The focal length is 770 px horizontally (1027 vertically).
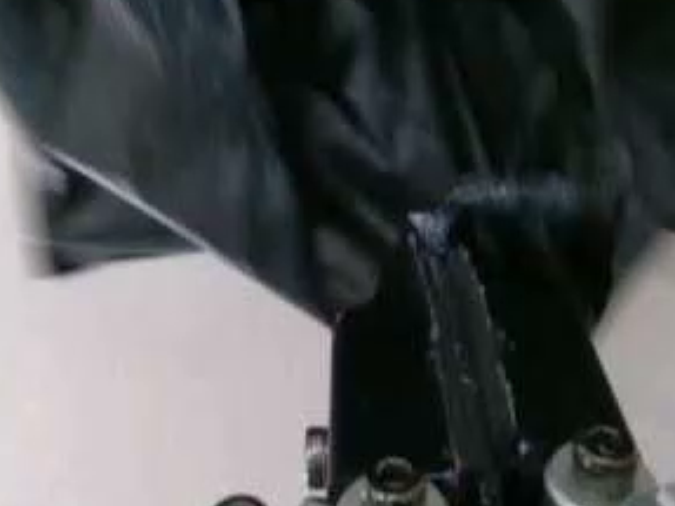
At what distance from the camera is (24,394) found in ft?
1.690

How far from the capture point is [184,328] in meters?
0.477

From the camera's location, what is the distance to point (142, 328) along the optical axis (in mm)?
480

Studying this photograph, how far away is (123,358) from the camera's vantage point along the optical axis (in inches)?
19.35

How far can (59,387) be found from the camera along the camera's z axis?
0.509 m

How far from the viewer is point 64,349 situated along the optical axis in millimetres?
492

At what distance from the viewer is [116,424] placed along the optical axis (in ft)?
1.702

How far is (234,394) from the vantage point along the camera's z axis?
49.5cm
